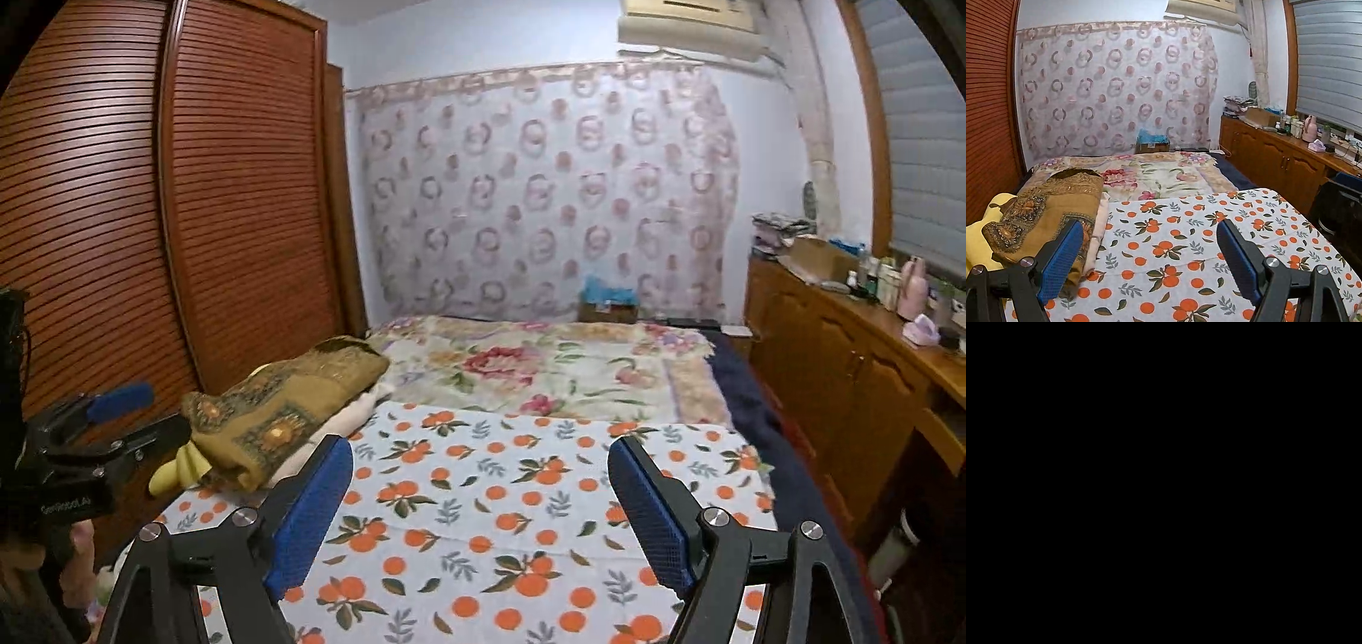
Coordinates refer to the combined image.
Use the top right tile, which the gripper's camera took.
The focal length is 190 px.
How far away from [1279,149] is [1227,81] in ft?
3.772

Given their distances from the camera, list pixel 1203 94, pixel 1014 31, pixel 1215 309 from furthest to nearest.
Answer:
pixel 1203 94, pixel 1014 31, pixel 1215 309

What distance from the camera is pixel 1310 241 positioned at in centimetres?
33.4

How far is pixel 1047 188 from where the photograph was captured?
0.405 meters

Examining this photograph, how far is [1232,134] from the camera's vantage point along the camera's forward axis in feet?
7.017

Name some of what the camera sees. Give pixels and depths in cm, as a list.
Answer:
- brown-gold patterned fabric (1053,212): 33.3 cm
- bed (1227,178): 122.3 cm

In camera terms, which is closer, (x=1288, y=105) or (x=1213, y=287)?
(x=1213, y=287)

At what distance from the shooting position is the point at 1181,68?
6.521 feet

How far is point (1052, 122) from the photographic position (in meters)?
1.845

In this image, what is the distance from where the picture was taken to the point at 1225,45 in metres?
2.002

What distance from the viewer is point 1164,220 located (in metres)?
0.415

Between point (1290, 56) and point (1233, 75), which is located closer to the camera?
point (1290, 56)

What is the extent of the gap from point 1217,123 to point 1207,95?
1.256ft

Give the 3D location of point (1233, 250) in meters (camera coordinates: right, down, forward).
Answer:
(0.037, 0.046, 0.089)

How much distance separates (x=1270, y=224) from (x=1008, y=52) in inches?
58.20

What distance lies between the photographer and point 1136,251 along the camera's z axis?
327 millimetres

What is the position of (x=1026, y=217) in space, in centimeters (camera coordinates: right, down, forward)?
(-28.0, 11.2, 31.6)

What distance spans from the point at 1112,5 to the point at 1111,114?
1266 mm
